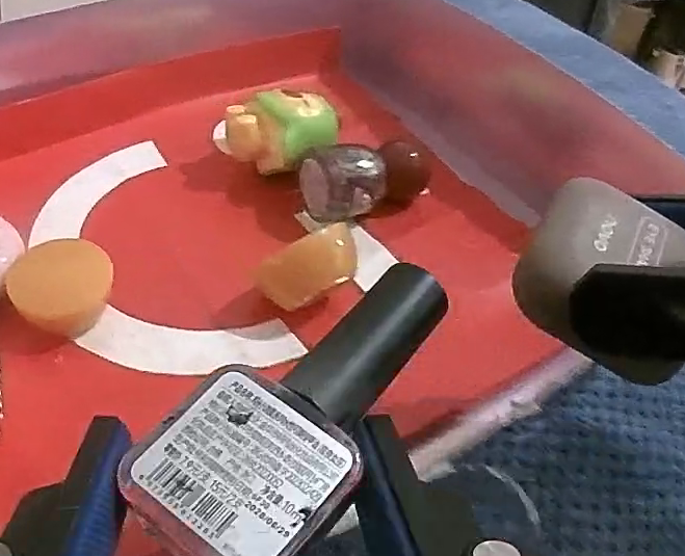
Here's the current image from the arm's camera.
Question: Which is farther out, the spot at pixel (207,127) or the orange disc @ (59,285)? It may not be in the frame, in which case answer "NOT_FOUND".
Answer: the spot at pixel (207,127)

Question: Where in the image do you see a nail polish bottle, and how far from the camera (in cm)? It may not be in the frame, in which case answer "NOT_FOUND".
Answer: (244,485), 9.9 centimeters

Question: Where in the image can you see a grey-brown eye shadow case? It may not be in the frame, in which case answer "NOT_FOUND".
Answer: (587,257)

